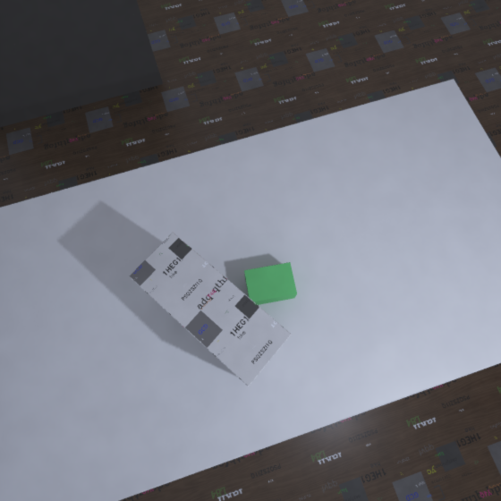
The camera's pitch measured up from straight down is 17°.
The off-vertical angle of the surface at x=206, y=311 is 90°.
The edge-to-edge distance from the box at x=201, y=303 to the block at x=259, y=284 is 0.3 inches.
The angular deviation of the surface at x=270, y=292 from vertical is 90°.
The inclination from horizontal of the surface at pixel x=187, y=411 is 0°.
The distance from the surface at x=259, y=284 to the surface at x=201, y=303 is 5.0 inches.
